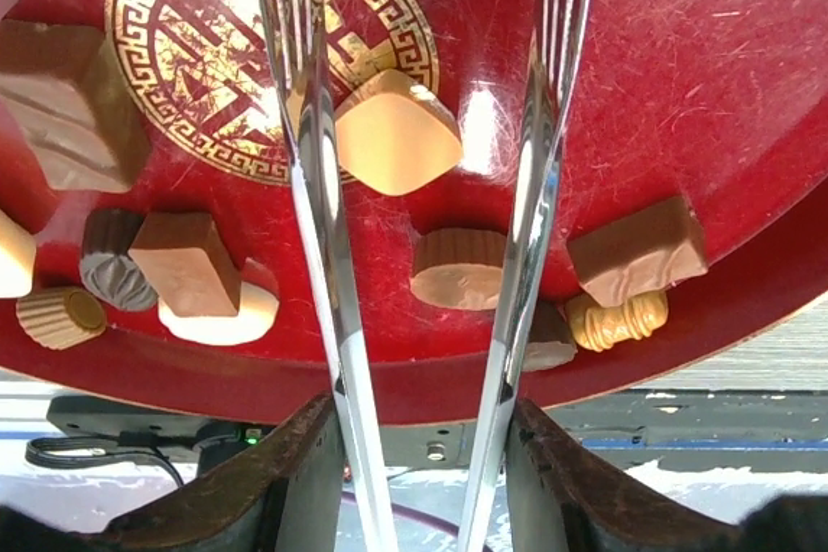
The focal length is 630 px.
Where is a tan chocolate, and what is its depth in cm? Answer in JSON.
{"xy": [178, 252], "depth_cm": 16.7}
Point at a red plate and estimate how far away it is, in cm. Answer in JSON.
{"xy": [749, 74], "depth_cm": 13.7}
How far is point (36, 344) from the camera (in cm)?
21.7
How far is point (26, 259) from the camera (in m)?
0.18
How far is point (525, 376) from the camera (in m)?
0.24
